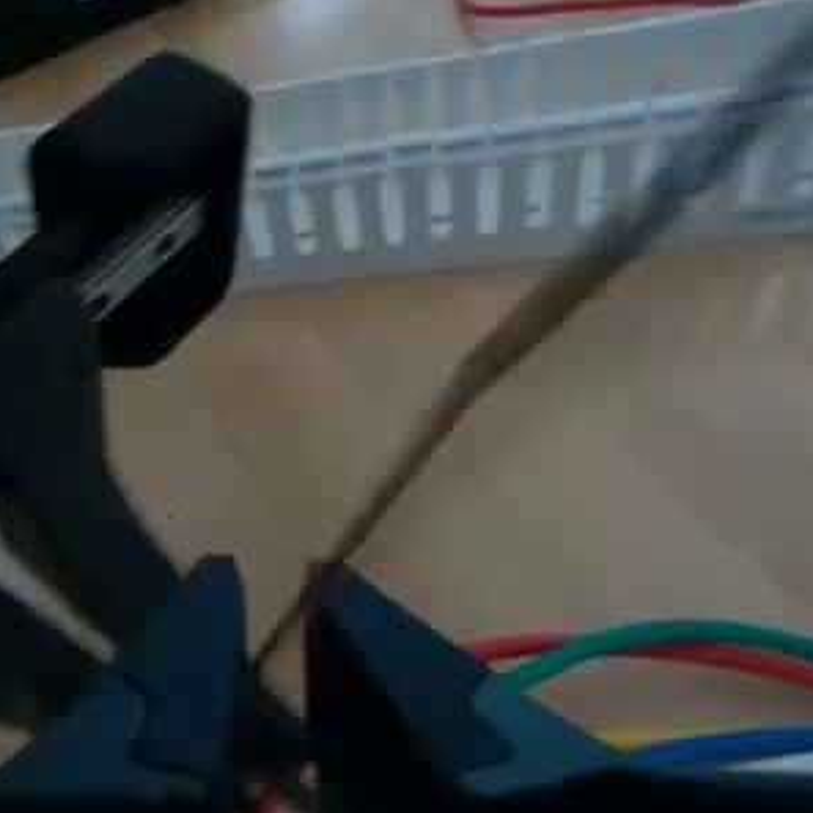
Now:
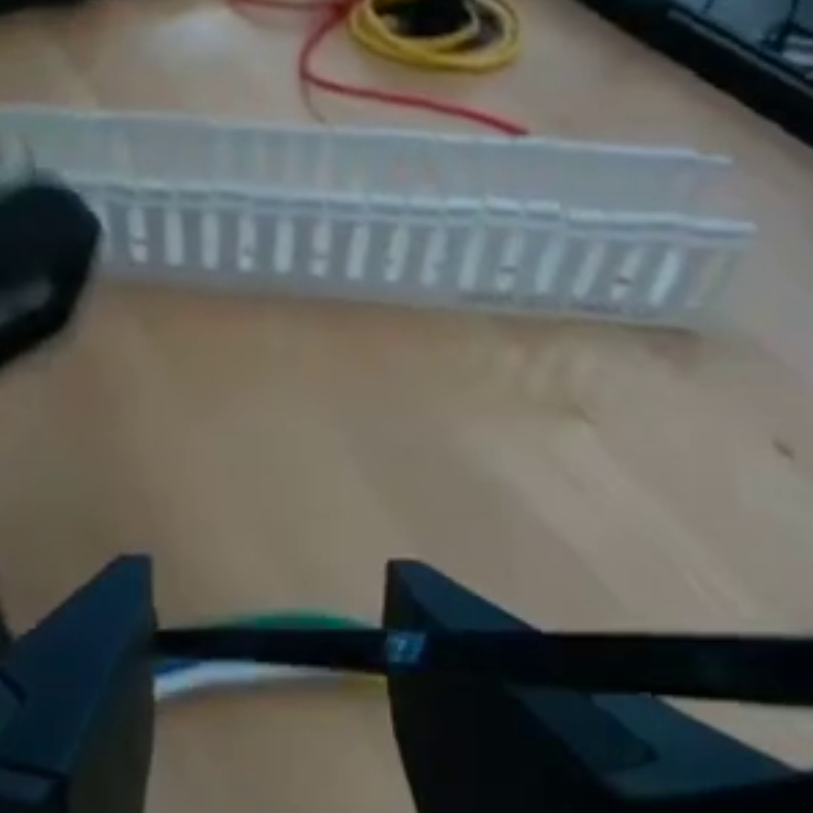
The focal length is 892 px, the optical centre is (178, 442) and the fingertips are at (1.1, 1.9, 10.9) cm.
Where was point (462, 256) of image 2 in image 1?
[740, 164]
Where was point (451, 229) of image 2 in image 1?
[722, 129]
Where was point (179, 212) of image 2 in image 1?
[350, 183]
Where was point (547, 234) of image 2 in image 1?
out of view
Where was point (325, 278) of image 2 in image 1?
[549, 231]
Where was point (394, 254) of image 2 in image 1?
[640, 180]
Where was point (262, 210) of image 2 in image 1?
[454, 157]
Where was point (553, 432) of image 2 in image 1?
out of view
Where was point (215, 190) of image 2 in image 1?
[390, 146]
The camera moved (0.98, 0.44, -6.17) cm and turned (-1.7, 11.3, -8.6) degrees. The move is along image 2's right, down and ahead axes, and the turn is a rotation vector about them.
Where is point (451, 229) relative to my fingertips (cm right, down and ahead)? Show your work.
Match in image 1: (722, 129)
Lens distortion: small
Without the rotation = (722, 129) rotated by (1.7, -11.3, 8.6) degrees = (546, 196)
Disparity in x = 546 − 451 = 95 px
Pixels from centre = 546 − 178 = 368 px
Depth = (focal length × move right − pixels from centre × move ahead) ÷ disparity = (892 × 0.98 − 368 × (-6.17)) ÷ 95 = (874.16 − (-2270.56)) ÷ 95 = 3144.72 ÷ 95 = 33.1 cm
Right of the camera = (x − centre x) × depth ÷ focal length = (451 − 178) × 33.1 ÷ 892 = 10.1 cm
Down from the camera = (y − centre y) × depth ÷ focal length = (229 − 442) × 33.1 ÷ 892 = -7.9 cm
Offset = (right, down, depth) − fingertips = (10.1, -7.9, 33.1) − (1.1, 1.9, 10.9) = (9.0, -9.8, 22.2) cm
Is that point where the fingertips would close? no
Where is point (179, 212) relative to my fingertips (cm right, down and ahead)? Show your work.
Match in image 1: (350, 183)
Lens distortion: small
Without the rotation = (350, 183) rotated by (1.7, -11.3, 8.6) degrees = (211, 175)
Disparity in y = 175 − 212 = -37 px
Pixels from centre = 175 − 442 = -267 px
Depth = (focal length × move down − pixels from centre × move ahead) ÷ disparity = (892 × 0.44 − (-267) × (-6.17)) ÷ (-37) = (392.48 − 1647.39) ÷ (-37) = -1254.91 ÷ (-37) = 33.9 cm
Right of the camera = (x − centre x) × depth ÷ focal length = (179 − 178) × 33.9 ÷ 892 = 0.0 cm
Down from the camera = (y − centre y) × depth ÷ focal length = (212 − 442) × 33.9 ÷ 892 = -8.7 cm
Offset = (right, down, depth) − fingertips = (0.0, -8.7, 33.9) − (1.1, 1.9, 10.9) = (-1.1, -10.6, 23.0) cm
Is that point where the fingertips would close? no
